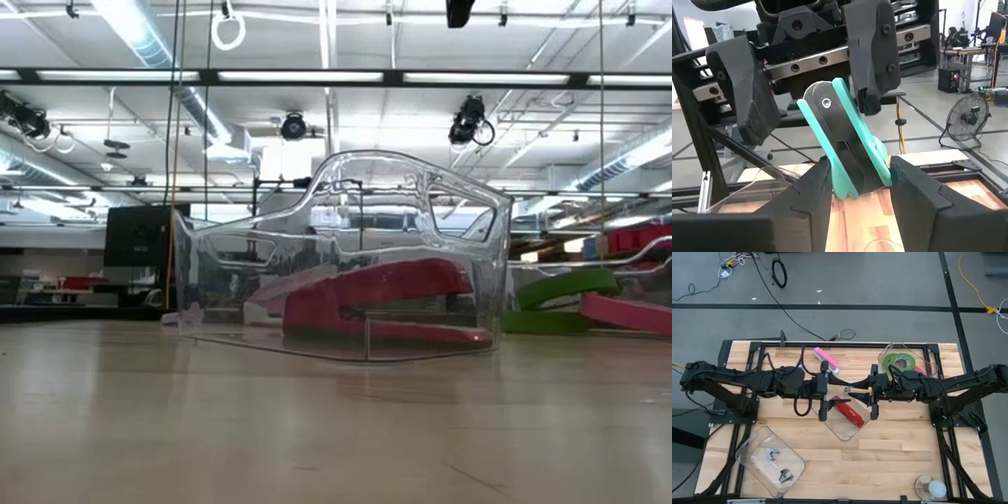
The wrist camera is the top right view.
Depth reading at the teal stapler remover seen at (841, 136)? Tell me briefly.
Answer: Depth: 10.1cm.
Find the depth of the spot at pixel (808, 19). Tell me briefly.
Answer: Looks like 15.3cm.
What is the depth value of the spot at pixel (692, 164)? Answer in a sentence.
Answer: It's about 264.5cm away.
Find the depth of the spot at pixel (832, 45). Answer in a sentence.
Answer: I'd estimate 16.0cm.
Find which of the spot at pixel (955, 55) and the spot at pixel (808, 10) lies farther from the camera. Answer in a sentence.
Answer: The spot at pixel (955, 55) is deeper.
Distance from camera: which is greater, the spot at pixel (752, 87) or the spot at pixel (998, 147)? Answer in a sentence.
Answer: That's the spot at pixel (998, 147).
